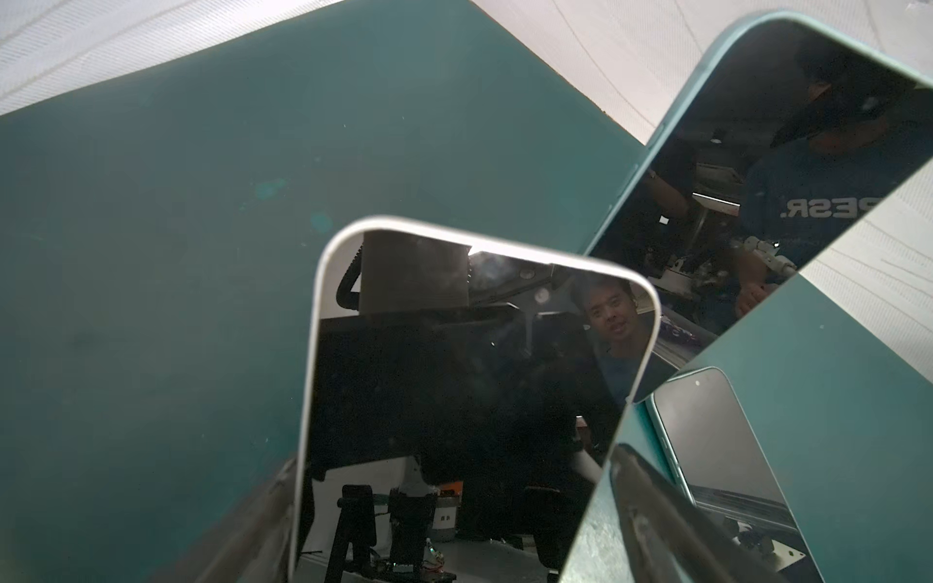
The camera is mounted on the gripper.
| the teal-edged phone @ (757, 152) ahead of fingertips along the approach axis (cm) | 3 |
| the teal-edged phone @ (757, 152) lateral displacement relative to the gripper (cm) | right 8 |
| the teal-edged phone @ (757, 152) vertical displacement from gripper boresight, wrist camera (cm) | up 8 |
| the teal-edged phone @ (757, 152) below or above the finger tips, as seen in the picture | above |
